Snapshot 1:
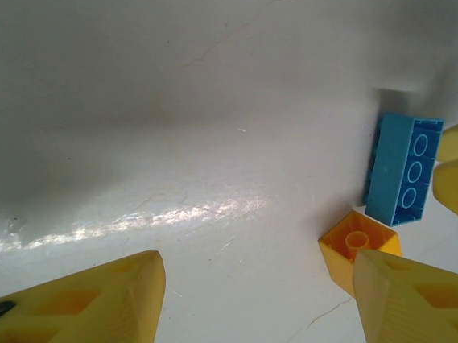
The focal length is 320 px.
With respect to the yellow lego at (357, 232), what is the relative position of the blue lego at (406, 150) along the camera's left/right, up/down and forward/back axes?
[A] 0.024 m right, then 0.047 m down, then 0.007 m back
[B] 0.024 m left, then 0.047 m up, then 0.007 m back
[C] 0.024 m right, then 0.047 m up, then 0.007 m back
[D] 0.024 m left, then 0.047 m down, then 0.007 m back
C
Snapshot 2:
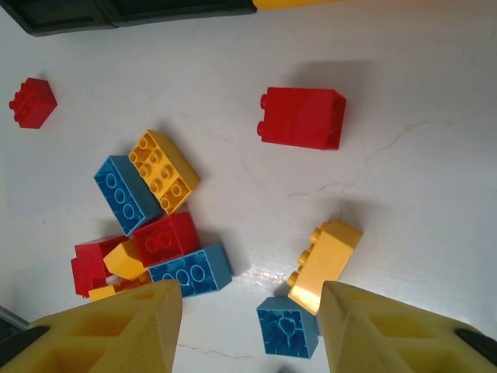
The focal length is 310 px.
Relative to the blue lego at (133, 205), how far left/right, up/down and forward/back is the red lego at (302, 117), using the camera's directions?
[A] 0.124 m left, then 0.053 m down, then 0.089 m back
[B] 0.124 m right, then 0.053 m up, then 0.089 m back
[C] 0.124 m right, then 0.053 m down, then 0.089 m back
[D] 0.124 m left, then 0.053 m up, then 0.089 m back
B
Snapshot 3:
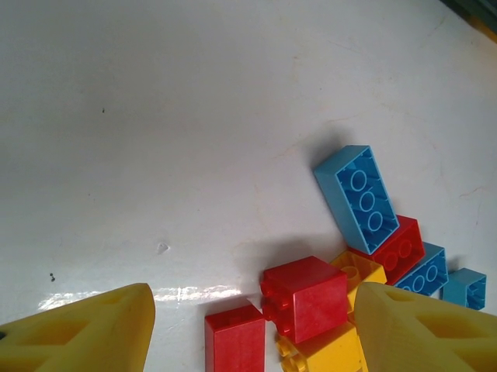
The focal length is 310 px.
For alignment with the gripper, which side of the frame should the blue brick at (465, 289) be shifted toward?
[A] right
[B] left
B
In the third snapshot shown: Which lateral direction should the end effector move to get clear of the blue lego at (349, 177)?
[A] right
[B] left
B
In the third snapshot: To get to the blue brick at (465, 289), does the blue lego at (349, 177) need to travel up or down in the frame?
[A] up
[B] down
B
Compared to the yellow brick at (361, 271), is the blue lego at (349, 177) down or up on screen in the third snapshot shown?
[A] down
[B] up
B
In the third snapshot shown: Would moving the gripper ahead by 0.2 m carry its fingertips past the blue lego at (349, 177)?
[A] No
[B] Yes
B
